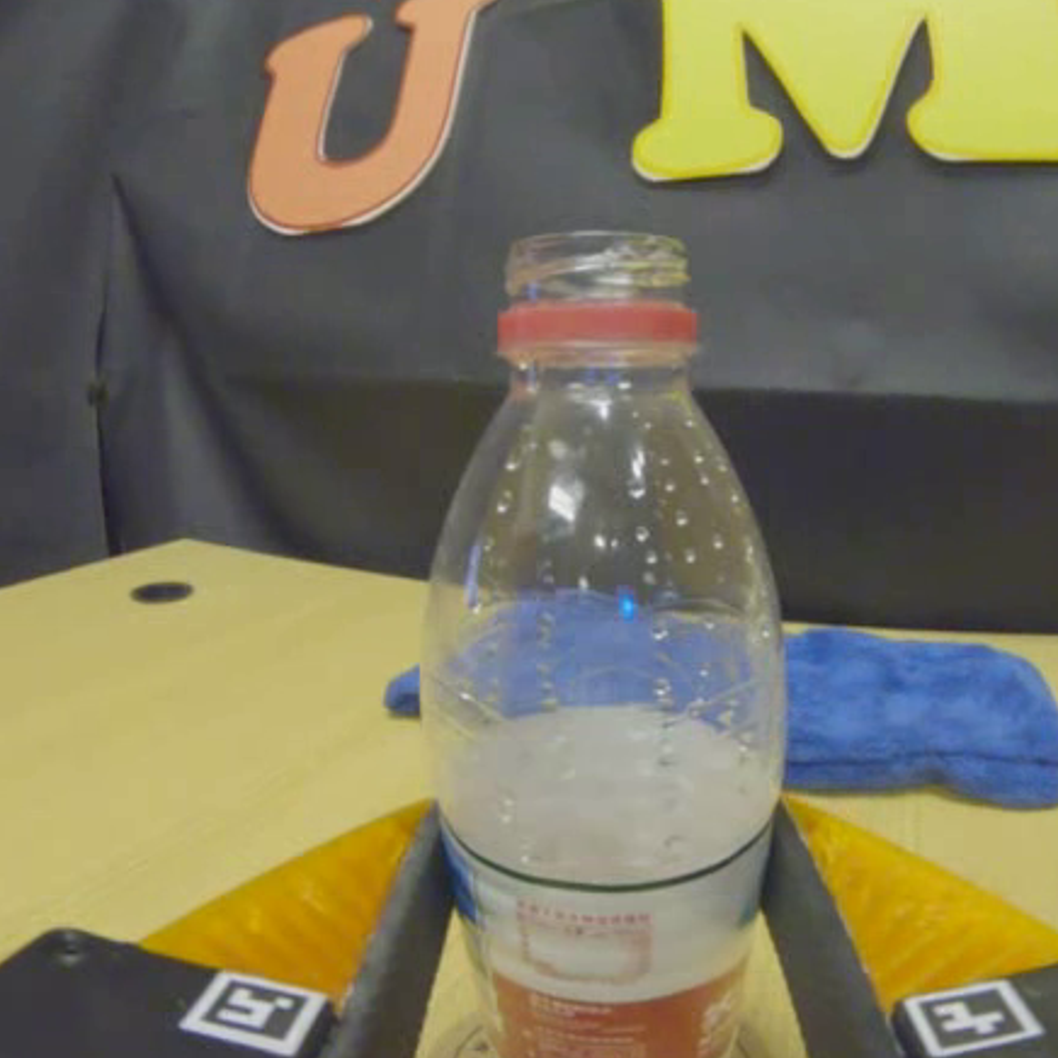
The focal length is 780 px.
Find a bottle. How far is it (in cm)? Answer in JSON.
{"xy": [598, 622], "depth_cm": 10.0}
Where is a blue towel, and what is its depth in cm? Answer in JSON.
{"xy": [911, 712], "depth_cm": 35.7}
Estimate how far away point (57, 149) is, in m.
0.852
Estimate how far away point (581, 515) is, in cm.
10.3
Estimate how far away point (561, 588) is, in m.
0.100
